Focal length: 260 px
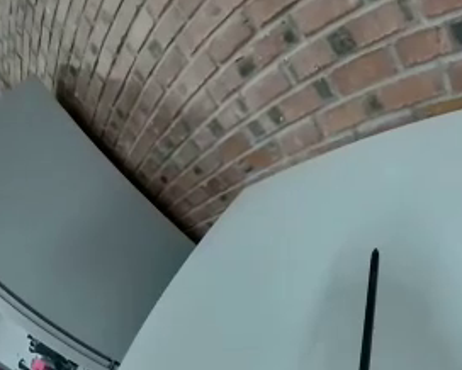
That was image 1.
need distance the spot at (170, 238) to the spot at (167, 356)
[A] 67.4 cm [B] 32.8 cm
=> [A]
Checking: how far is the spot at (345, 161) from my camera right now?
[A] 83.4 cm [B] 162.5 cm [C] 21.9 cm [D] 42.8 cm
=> [D]
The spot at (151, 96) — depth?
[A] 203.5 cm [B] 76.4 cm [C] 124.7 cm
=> [B]
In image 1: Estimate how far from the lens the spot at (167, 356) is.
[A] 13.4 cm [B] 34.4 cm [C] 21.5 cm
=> [B]
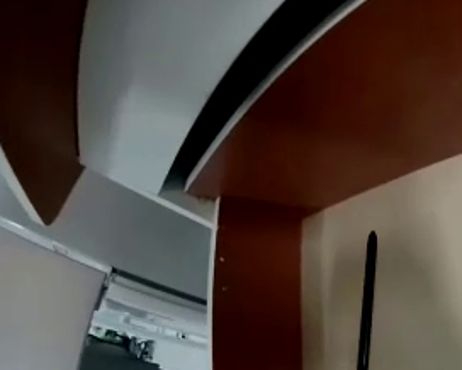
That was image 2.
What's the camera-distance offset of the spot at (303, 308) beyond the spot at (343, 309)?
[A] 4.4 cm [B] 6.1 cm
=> [A]
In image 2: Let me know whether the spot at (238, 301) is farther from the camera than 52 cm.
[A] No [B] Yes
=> [A]
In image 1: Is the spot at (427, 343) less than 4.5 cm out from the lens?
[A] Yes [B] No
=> [B]
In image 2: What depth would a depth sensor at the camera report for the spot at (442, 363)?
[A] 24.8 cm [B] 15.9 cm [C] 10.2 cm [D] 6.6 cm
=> [C]
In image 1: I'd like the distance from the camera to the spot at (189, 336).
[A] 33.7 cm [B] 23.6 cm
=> [A]
